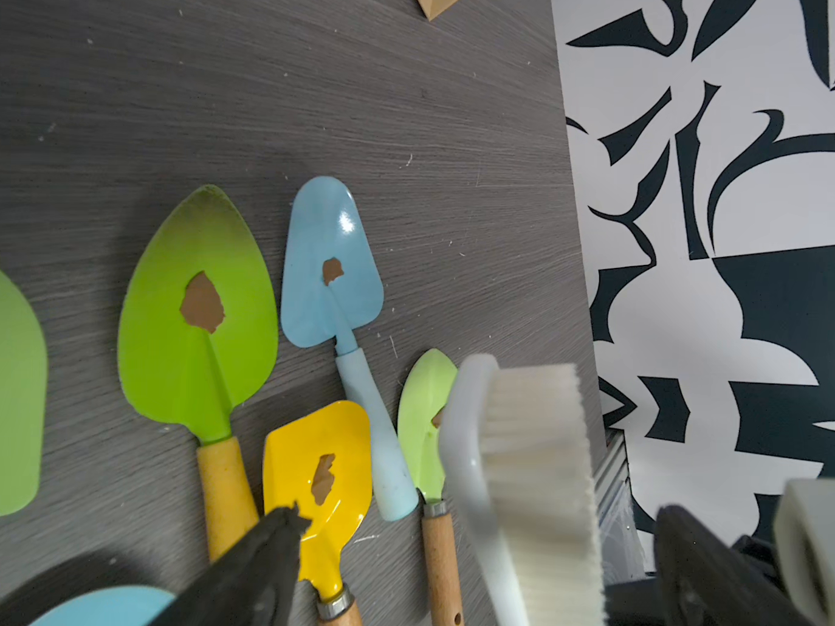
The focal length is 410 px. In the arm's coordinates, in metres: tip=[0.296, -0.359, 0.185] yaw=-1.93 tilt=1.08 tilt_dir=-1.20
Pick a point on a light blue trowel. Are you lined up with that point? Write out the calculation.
Light blue trowel: pixel (329, 234)
Spot straight below the gripper: (196, 457)
Offset right in the picture ≈ 0.056 m
Offset up in the picture ≈ 0.111 m
Picture right, in the arm's axes = (cos(yaw), sin(yaw)) = (cos(-1.93), sin(-1.93)) = (-0.352, -0.936)
Picture up, in the arm's axes = (-sin(yaw), cos(yaw)) = (0.936, -0.352)
Move = offset right · picture right + offset up · picture up = 0.056 · (-0.352, -0.936) + 0.111 · (0.936, -0.352) = (0.084, -0.091) m
New position = tip + move = (0.296, -0.359) + (0.084, -0.091) = (0.380, -0.450) m
Length of the move = √(0.084² + (-0.091)²) = 0.124 m
Lined up (within 0.02 m)? 0.124 ≥ 0.02, so no
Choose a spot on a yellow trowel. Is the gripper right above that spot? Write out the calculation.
Yellow trowel: pixel (344, 437)
Spot straight below the gripper: (196, 457)
Offset right in the picture ≈ 0.075 m
Offset up in the picture ≈ 0.000 m
Picture right, in the arm's axes = (cos(yaw), sin(yaw)) = (cos(-1.93), sin(-1.93)) = (-0.352, -0.936)
Picture up, in the arm's axes = (-sin(yaw), cos(yaw)) = (0.936, -0.352)
Move = offset right · picture right + offset up · picture up = 0.075 · (-0.352, -0.936) + 0.000 · (0.936, -0.352) = (-0.026, -0.070) m
New position = tip + move = (0.296, -0.359) + (-0.026, -0.070) = (0.270, -0.429) m
Length of the move = √((-0.026)² + (-0.070)²) = 0.075 m
Lined up (within 0.02 m)? 0.075 ≥ 0.02, so no
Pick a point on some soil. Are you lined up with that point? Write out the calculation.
Soil: pixel (201, 303)
Spot straight below the gripper: (196, 457)
Offset right in the picture ≈ -0.003 m
Offset up in the picture ≈ 0.066 m
Picture right, in the arm's axes = (cos(yaw), sin(yaw)) = (cos(-1.93), sin(-1.93)) = (-0.352, -0.936)
Picture up, in the arm's axes = (-sin(yaw), cos(yaw)) = (0.936, -0.352)
Move = offset right · picture right + offset up · picture up = -0.003 · (-0.352, -0.936) + 0.066 · (0.936, -0.352) = (0.063, -0.020) m
New position = tip + move = (0.296, -0.359) + (0.063, -0.020) = (0.359, -0.379) m
Length of the move = √(0.063² + (-0.020)²) = 0.066 m
Lined up (within 0.02 m)? 0.066 ≥ 0.02, so no
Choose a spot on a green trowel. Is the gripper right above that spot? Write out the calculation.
Green trowel: pixel (171, 368)
Spot straight below the gripper: (196, 457)
Offset right in the picture ≈ -0.013 m
Offset up in the picture ≈ 0.037 m
Picture right, in the arm's axes = (cos(yaw), sin(yaw)) = (cos(-1.93), sin(-1.93)) = (-0.352, -0.936)
Picture up, in the arm's axes = (-sin(yaw), cos(yaw)) = (0.936, -0.352)
Move = offset right · picture right + offset up · picture up = -0.013 · (-0.352, -0.936) + 0.037 · (0.936, -0.352) = (0.039, -0.001) m
New position = tip + move = (0.296, -0.359) + (0.039, -0.001) = (0.335, -0.360) m
Length of the move = √(0.039² + (-0.001)²) = 0.039 m
Lined up (within 0.02 m)? 0.039 ≥ 0.02, so no
